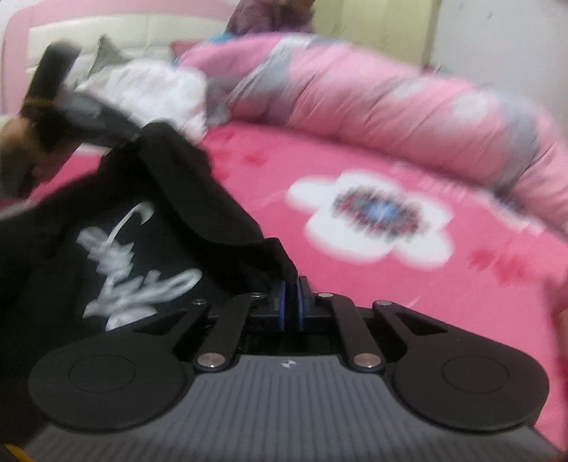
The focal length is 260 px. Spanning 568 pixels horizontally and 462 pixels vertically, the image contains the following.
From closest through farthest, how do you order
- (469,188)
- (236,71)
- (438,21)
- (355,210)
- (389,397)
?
(389,397) → (355,210) → (469,188) → (236,71) → (438,21)

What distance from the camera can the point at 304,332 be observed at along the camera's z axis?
3.50 inches

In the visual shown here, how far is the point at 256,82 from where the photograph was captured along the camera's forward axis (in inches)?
22.03

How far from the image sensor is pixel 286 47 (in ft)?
1.81

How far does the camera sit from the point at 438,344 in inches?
2.28

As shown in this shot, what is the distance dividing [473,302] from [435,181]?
33.4cm

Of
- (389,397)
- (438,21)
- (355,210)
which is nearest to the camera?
(389,397)

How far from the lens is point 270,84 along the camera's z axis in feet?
1.80

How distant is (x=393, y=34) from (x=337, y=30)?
0.46m

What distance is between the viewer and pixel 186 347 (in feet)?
0.22

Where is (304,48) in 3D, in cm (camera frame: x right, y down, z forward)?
(3.9, -42.4, 55.1)

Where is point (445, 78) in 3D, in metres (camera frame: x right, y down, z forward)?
(0.391, -0.356, 0.503)

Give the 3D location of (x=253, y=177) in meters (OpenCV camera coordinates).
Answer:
(-0.053, -0.067, 0.392)

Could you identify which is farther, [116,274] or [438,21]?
[438,21]

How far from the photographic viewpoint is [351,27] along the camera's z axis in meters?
1.65

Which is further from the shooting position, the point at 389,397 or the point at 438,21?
the point at 438,21

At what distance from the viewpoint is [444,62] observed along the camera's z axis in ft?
5.49

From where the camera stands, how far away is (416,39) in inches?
58.17

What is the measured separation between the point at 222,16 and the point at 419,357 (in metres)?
1.78

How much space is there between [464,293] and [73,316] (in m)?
0.36

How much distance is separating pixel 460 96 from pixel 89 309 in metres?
0.70

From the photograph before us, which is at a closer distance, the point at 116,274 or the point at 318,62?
the point at 116,274

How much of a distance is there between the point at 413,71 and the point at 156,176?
62.4 centimetres
